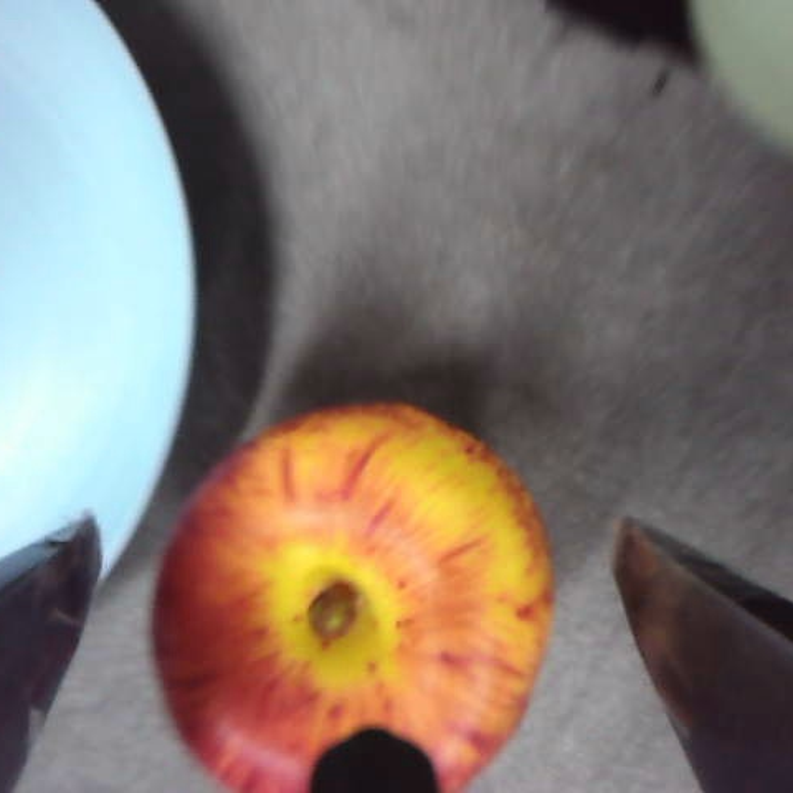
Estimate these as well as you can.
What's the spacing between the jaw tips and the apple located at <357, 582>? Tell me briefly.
The apple located at <357, 582> is located 0.019 m from the end effector's fingertips.
